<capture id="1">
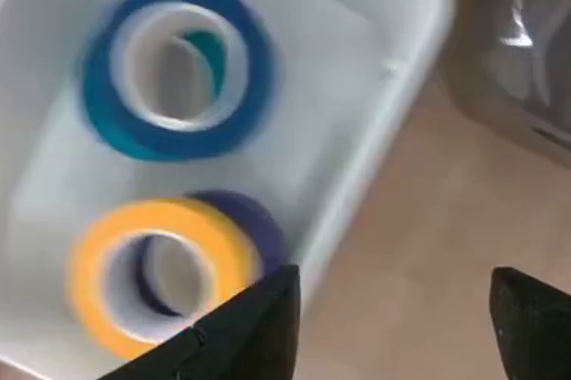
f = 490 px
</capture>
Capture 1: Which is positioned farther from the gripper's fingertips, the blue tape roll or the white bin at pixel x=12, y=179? white bin
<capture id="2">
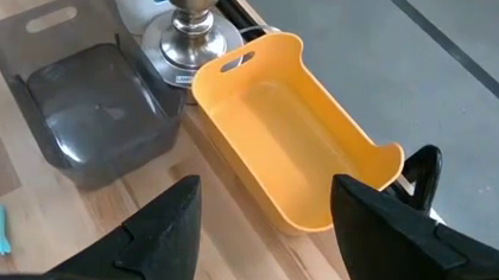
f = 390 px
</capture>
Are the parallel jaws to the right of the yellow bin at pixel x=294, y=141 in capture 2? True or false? false
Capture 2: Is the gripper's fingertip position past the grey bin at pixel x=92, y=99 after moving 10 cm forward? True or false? false
